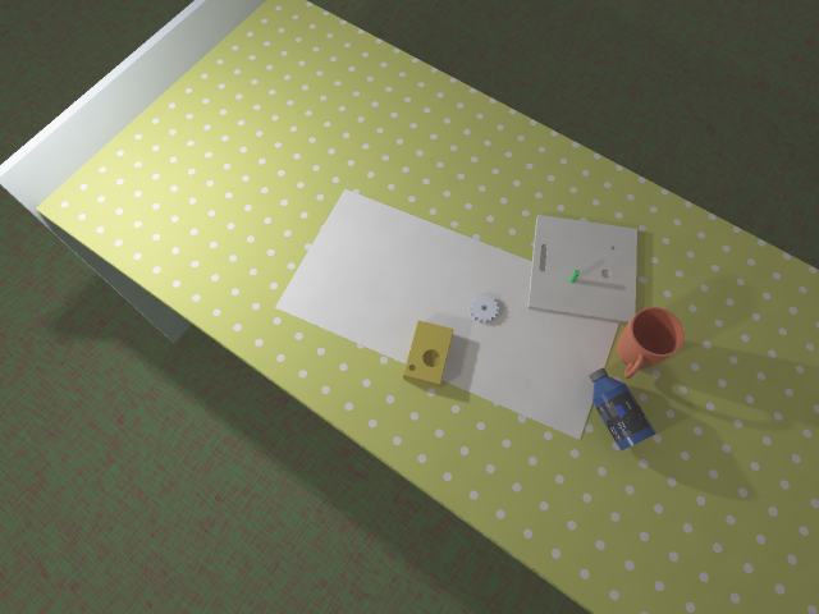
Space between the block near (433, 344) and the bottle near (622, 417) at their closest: 25 cm
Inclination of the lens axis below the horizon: 67°
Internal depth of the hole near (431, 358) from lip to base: 1 cm
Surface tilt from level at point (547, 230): 0°
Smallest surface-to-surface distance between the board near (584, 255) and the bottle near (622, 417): 11 cm
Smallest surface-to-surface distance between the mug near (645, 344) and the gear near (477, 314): 22 cm
